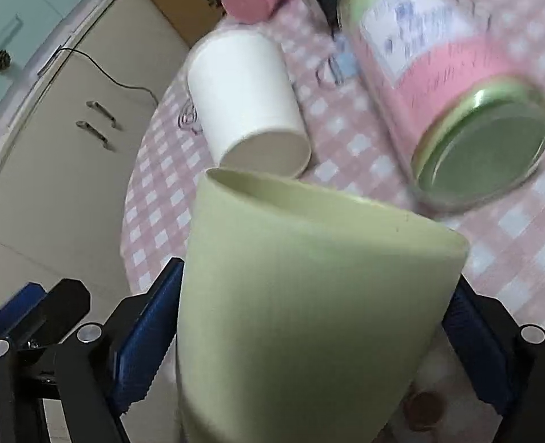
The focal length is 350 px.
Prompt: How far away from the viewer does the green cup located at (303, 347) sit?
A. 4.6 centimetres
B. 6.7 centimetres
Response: B

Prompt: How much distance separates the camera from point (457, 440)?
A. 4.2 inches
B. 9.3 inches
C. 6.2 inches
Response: A

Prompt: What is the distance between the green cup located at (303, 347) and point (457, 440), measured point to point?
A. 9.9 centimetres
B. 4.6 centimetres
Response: A

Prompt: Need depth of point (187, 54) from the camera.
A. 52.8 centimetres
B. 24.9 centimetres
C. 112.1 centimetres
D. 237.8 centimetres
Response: C

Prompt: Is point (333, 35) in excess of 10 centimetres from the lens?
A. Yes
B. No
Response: A

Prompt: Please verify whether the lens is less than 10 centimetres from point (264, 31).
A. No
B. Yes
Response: A

